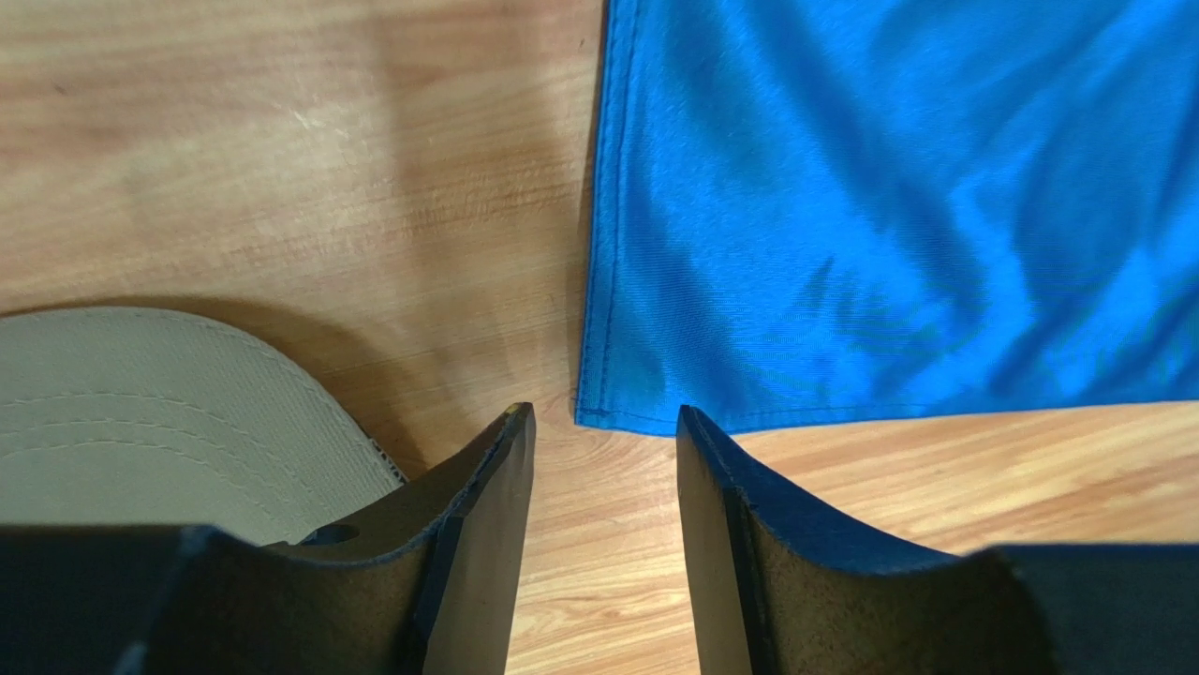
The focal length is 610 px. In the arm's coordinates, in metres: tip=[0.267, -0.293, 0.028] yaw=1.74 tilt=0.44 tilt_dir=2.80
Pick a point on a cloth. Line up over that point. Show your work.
Cloth: at (896, 218)
Where the gripper would land: (590, 380)
Error right in the picture: about 0.082 m
Error up in the picture: about 0.042 m
Picture right, in the arm's axes = (cos(yaw), sin(yaw)) = (cos(1.74), sin(1.74)) = (-0.168, 0.986)
Picture up, in the arm's axes = (-sin(yaw), cos(yaw)) = (-0.986, -0.168)
Move = error right * picture right + error up * picture up = 0.082 * (-0.168, 0.986) + 0.042 * (-0.986, -0.168) = (-0.055, 0.074) m
New position = tip + move = (0.267, -0.293) + (-0.055, 0.074) = (0.212, -0.219) m
Length of the move = sqrt((-0.055)^2 + 0.074^2) = 0.092 m
Lined up already (within 0.02 m)? 0.092 >= 0.02, so no
